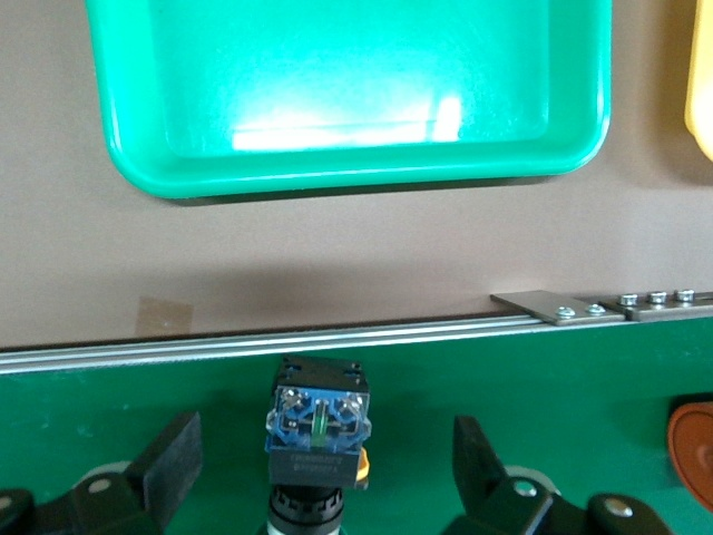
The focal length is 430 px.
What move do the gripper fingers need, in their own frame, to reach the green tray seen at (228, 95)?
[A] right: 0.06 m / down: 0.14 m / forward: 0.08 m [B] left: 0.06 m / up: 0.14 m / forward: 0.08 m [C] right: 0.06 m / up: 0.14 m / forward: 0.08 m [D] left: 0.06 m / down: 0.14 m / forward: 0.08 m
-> [B] left: 0.06 m / up: 0.14 m / forward: 0.08 m
